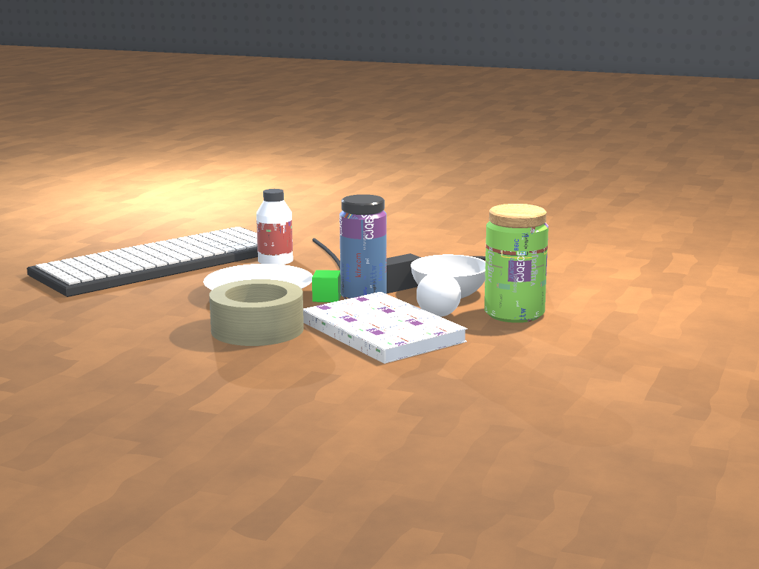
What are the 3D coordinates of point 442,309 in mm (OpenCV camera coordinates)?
(78, 31, 1433)

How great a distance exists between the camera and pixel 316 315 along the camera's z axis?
141.2 cm

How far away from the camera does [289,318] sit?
1.370m

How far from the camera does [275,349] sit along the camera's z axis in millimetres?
1349

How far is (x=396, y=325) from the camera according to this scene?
1376mm

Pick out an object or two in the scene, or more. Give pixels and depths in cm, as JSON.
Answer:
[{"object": "jar", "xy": [516, 262], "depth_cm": 140.6}]

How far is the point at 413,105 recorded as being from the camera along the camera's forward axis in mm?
3169

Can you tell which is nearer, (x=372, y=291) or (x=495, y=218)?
(x=495, y=218)

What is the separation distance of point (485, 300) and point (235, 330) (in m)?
0.322

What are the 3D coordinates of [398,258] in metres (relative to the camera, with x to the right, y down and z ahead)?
(0.026, -0.035, 1.569)

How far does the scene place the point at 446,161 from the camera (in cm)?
241.4

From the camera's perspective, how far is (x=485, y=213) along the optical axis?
197.9 cm

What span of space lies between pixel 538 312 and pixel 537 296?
0.070 ft

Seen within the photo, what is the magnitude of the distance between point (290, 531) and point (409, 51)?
3.349 m

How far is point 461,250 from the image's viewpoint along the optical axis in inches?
69.06

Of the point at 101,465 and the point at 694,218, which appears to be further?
the point at 694,218

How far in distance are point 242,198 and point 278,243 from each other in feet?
1.469
